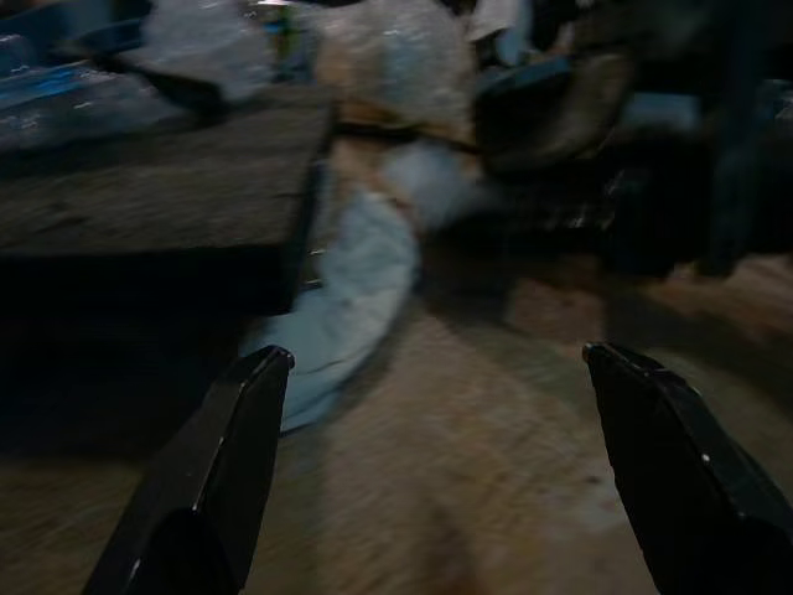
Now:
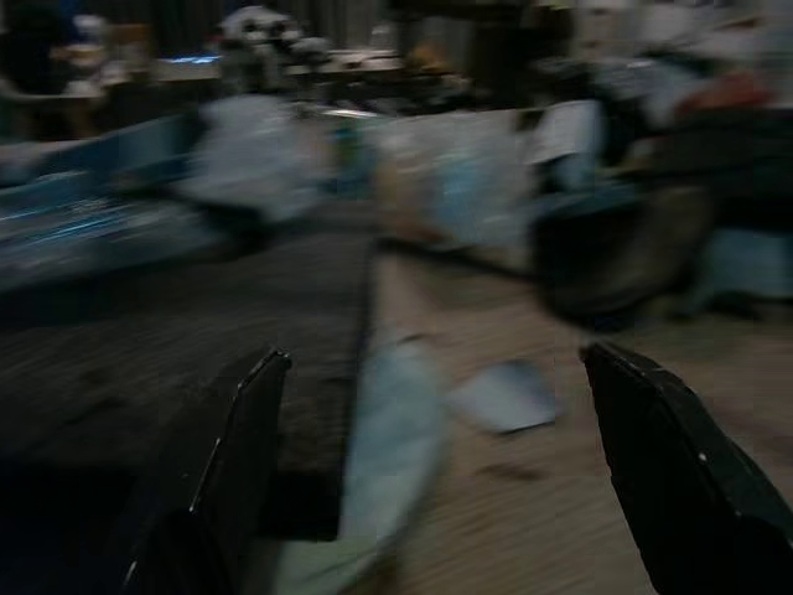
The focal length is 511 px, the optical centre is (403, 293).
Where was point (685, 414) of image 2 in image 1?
on the gripper
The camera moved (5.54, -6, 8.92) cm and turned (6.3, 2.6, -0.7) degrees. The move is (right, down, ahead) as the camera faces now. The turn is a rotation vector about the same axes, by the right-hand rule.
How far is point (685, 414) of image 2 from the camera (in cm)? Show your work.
Same point in image 1: it moves with the camera, so can't triangulate
Estimated depth ≈ 7.6 cm
